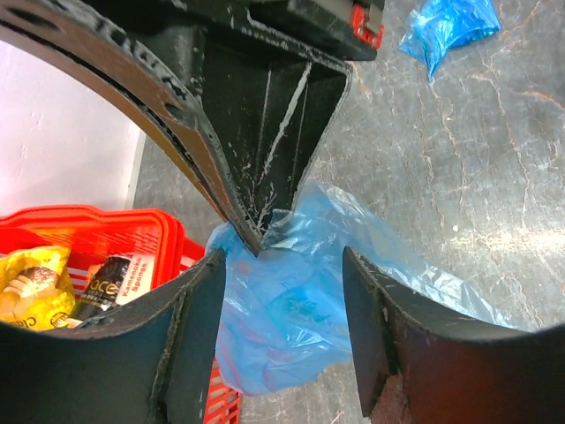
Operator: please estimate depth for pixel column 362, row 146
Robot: 521 mm
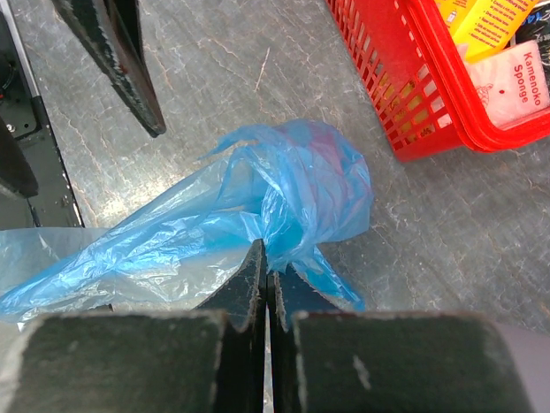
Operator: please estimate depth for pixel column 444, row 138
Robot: 309 mm
